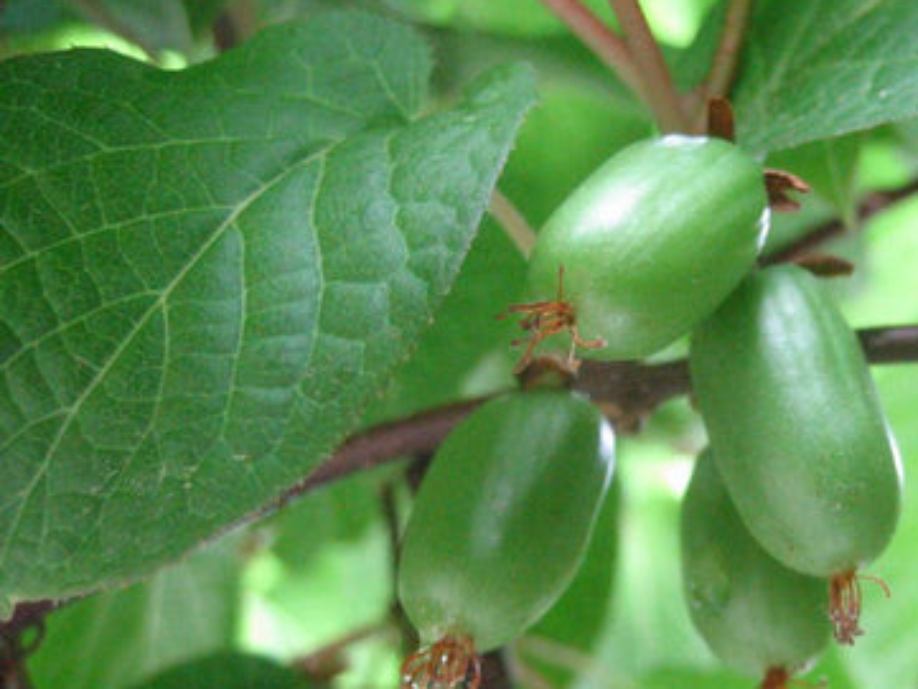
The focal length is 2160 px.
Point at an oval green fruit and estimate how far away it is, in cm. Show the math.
Pixel: (799, 430)
Endpoints: (751, 278), (858, 631)
Apparent size = sqrt((858 - 751)**2 + (631 - 278)**2) = 369 px
True size ~ 2.6 cm
Distance = focal length * true size / apparent size = 2160 * 2.6 / 369 = 15.2 cm
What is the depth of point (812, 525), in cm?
15.2
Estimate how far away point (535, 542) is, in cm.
15.9
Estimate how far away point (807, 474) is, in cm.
15.1
